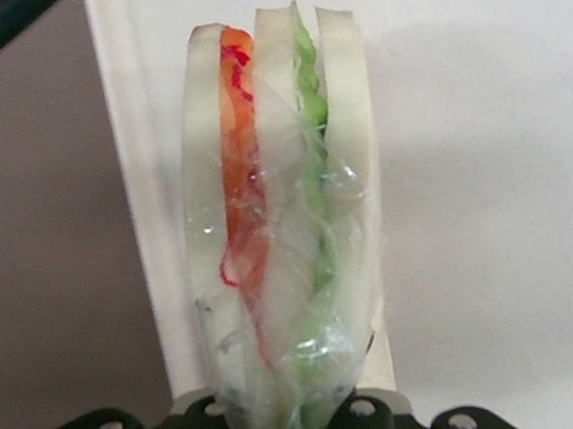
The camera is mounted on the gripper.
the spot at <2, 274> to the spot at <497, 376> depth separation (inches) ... 1.9
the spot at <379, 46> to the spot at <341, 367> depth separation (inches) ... 2.9
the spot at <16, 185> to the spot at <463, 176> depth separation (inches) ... 2.0
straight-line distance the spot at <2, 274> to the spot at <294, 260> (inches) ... 7.6
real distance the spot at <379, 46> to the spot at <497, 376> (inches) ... 5.6
